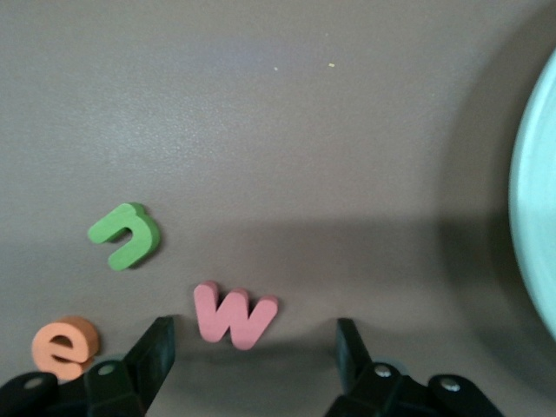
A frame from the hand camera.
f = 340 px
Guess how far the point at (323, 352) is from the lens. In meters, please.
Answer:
Around 0.150 m
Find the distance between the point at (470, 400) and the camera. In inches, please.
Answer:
Around 3.7 in
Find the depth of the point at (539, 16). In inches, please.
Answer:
Around 5.4 in
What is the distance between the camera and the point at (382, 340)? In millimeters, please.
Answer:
Around 149 mm
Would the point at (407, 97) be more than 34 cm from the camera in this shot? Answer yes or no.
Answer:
No
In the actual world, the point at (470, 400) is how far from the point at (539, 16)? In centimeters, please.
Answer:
Around 14.9 cm
